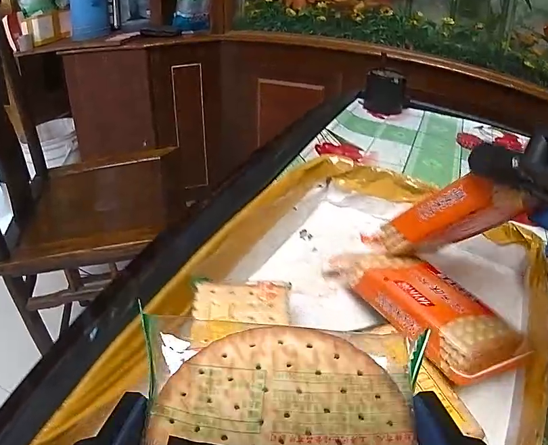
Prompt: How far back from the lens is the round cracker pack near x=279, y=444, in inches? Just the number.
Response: 3.7

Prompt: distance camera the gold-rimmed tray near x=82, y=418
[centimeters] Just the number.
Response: 14.5

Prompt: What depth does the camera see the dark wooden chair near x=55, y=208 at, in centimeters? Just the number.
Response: 86.5

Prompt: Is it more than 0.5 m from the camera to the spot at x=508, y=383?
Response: No

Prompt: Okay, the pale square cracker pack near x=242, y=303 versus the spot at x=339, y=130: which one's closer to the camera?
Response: pale square cracker pack near x=242, y=303

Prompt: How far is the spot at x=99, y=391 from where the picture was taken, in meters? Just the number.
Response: 0.156

